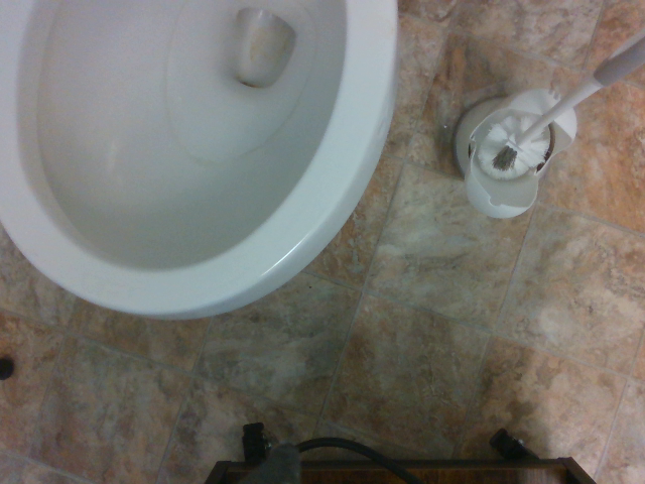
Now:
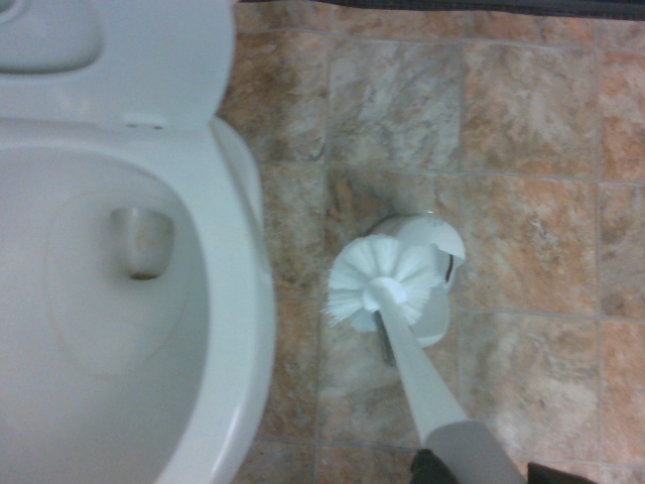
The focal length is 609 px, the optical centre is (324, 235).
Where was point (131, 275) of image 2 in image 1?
[240, 80]
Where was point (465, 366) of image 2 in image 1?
[527, 258]
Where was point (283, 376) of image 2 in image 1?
[351, 222]
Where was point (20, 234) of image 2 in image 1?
[157, 0]
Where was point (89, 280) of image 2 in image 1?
[204, 69]
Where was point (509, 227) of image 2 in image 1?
[615, 136]
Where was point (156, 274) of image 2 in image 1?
[263, 86]
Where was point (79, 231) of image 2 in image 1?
[207, 17]
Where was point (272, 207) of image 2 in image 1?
hidden
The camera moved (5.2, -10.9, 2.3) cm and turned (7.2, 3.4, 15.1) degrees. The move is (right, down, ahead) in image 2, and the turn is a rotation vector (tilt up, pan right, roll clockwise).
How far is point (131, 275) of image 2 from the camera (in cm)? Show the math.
Same point in image 1: (240, 80)
Lens distortion: small
Corrected for the turn = (240, 80) rotated by (-7.2, -3.4, -15.1) degrees = (178, 189)
Disparity in y = 189 - 275 = -86 px
Pixels from centre = 189 - 235 = -46 px
Depth = (focal length · move down - pixels from centre · move ahead) / disparity = (609 · (-10.9) - (-46) · 2.3) / (-86) = (-6638.1 - (-105.8)) / (-86) = -6532.3 / (-86) = 76.0 cm
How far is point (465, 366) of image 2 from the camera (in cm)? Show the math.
Same point in image 1: (527, 258)
Lens distortion: small
Corrected for the turn = (527, 258) rotated by (-7.2, -3.4, -15.1) degrees = (498, 285)
Disparity in y = 285 - 366 = -81 px
Pixels from centre = 285 - 235 = 50 px
Depth = (focal length · move down - pixels from centre · move ahead) / disparity = (609 · (-10.9) - 50 · 2.3) / (-81) = (-6638.1 - 115) / (-81) = -6753.1 / (-81) = 83.4 cm
